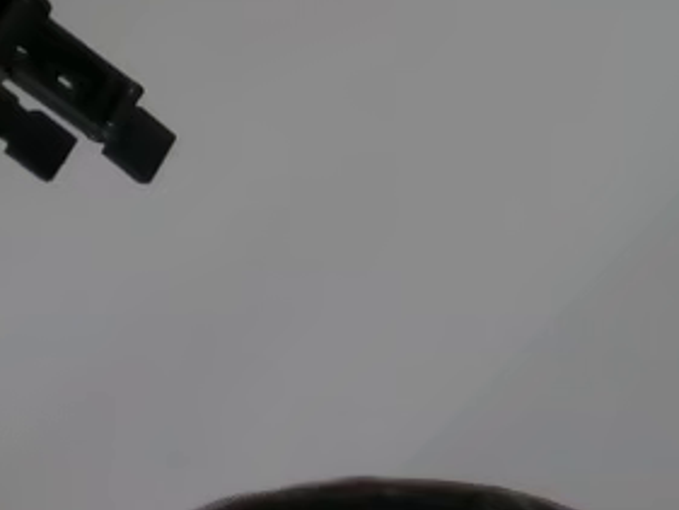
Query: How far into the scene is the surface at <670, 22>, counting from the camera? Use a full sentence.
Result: The image puts the surface at <670, 22> at a depth of 21.1 inches.
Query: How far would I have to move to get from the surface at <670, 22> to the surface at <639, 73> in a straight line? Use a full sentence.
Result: The surface at <639, 73> lies at a distance from the surface at <670, 22> of about 0.9 inches.
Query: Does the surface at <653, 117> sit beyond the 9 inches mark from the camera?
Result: yes
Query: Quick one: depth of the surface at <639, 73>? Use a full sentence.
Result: The distance between the lens and the surface at <639, 73> is 21.1 inches.
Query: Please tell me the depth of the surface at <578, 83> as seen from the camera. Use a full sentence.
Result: The distance from the camera to the surface at <578, 83> comes out to 21.7 inches.
